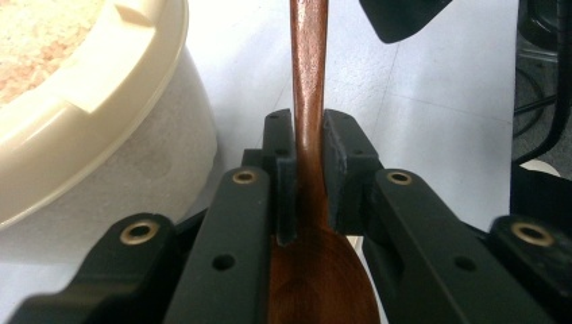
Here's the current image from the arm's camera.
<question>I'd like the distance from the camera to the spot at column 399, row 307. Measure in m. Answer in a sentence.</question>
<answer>Relative to the camera, the spot at column 399, row 307 sits at a depth of 0.066 meters.</answer>
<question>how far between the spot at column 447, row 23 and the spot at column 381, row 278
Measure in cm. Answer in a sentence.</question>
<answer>The spot at column 447, row 23 and the spot at column 381, row 278 are 32.5 centimeters apart.</answer>
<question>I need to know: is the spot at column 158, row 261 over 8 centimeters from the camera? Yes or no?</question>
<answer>No</answer>
